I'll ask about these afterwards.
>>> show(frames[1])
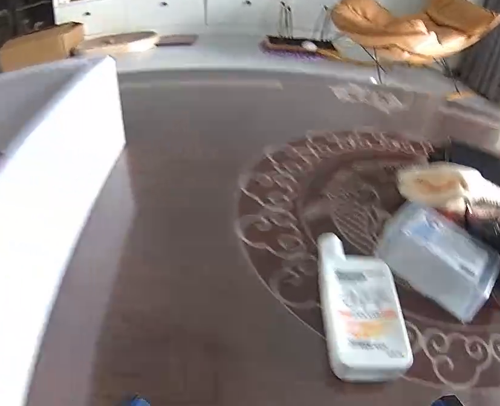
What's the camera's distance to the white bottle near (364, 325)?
8.1 inches
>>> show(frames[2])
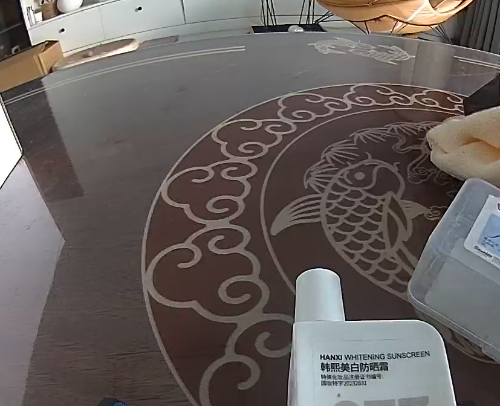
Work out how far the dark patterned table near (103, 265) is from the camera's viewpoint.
6.2 inches
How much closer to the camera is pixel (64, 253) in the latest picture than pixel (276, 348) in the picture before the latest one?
1.7 inches
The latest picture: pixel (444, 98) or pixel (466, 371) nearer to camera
Pixel (466, 371)
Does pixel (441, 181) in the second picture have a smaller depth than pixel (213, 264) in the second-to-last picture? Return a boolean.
True
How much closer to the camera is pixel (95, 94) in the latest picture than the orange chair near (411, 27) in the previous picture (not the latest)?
47.0 inches
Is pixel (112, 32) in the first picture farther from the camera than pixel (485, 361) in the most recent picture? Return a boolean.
True
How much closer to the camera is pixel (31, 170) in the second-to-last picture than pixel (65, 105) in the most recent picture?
4.7 inches
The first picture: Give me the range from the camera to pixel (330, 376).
7.7 inches
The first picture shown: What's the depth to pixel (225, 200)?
12.4 inches
